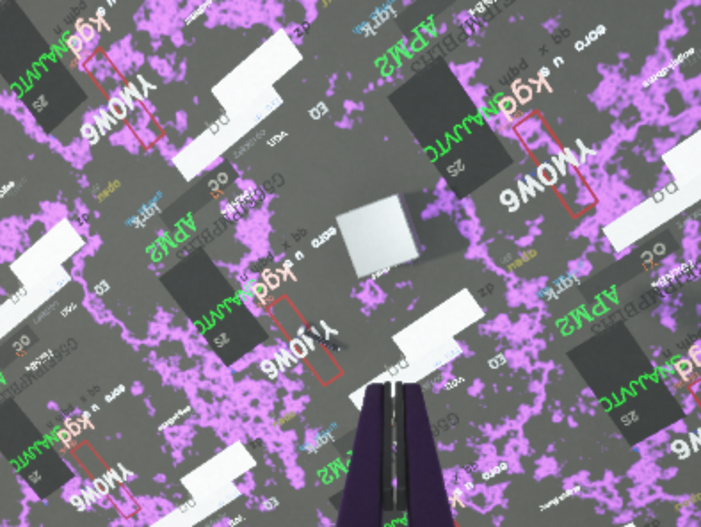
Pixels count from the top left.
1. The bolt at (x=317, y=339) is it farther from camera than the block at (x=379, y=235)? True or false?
True.
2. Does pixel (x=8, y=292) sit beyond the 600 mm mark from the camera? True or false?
False.
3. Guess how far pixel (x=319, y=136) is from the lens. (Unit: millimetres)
263 mm.
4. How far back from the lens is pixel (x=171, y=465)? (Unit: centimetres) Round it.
31 cm.
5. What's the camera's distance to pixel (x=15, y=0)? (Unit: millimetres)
286 mm.
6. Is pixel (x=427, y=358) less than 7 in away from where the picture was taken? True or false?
False.
